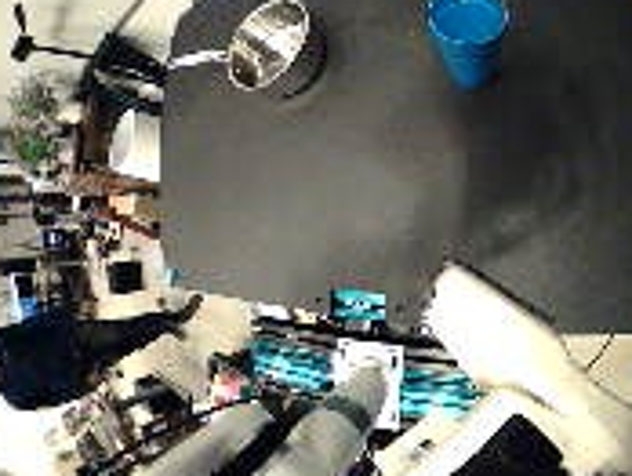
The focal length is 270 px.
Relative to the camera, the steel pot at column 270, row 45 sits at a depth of fifty centimetres.
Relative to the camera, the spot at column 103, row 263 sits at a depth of three hundred nineteen centimetres.
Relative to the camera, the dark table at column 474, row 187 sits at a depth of thirty-four centimetres.
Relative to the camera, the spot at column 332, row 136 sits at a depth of forty-five centimetres.
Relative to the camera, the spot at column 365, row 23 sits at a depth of forty centimetres.
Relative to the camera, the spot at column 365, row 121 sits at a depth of forty-two centimetres.
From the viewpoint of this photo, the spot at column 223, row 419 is thirty-five centimetres away.
